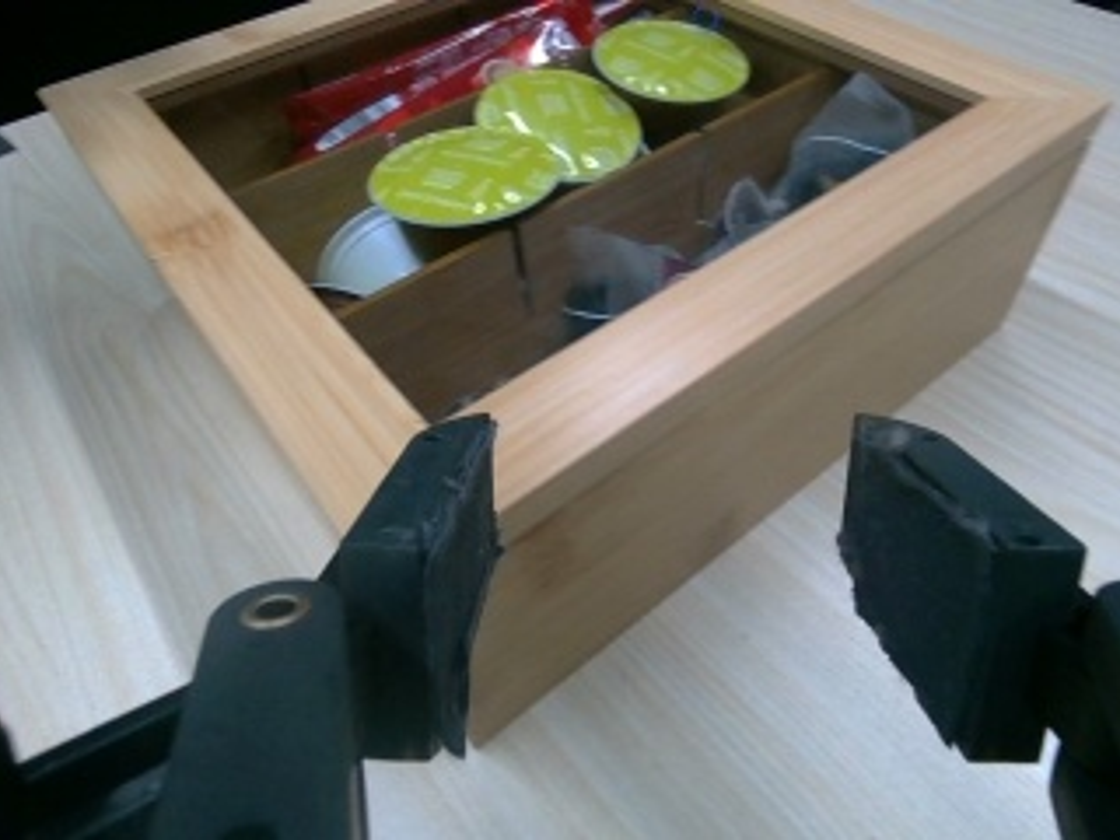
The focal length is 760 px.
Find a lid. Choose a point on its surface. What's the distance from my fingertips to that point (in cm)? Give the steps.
Where the fingertips would meet: pixel (664, 463), depth ≈ 11.2 cm
Lid: pixel (663, 61), depth ≈ 25.7 cm
Forward = object depth − fingertip depth = 25.7 − 11.2 = 14.5 cm
Right of the fingertips ≈ 1.1 cm
Down from the fingertips ≈ -12.8 cm
Distance = √(forward² + right² + down²) = √(14.5² + 1.1² + (-12.8)²) = 19.4 cm
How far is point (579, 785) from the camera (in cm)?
18.4
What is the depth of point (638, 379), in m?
0.150
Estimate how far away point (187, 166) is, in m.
0.207
